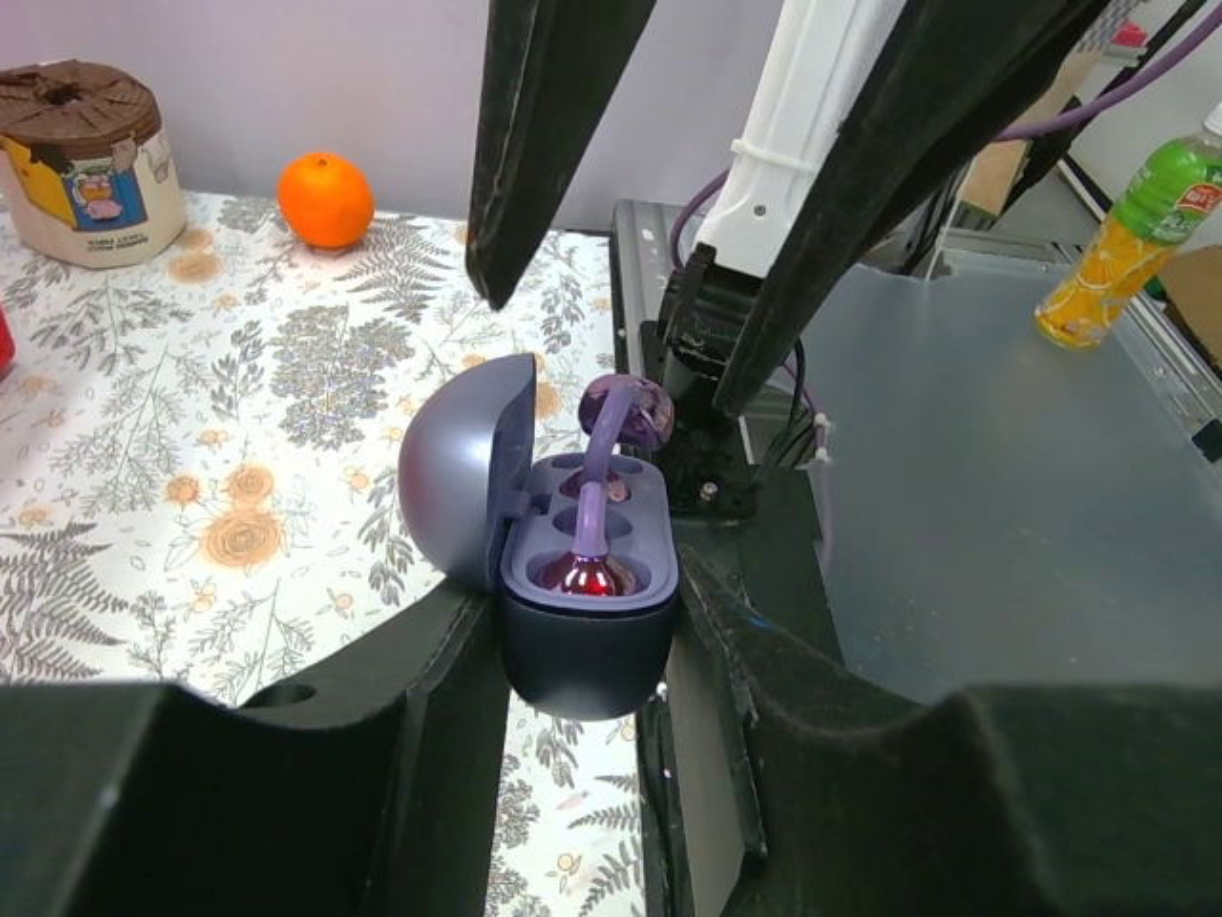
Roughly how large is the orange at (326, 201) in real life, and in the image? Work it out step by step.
Actual size ≈ 7.5 cm
Edges: (295, 233), (358, 170)
Apparent size = √((358 − 295)² + (233 − 170)²) = 89 px
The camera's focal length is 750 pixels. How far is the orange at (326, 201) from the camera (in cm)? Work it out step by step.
Depth = focal length × actual size ÷ apparent size = 750 × 7.5 ÷ 89 = 63.2 cm
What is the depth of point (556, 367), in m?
0.59
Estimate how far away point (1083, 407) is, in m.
0.65
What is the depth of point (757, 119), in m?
0.40
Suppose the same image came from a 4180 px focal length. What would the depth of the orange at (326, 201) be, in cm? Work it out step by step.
Depth = focal length × actual size ÷ apparent size = 4180 × 7.5 ÷ 89 = 352.2 cm
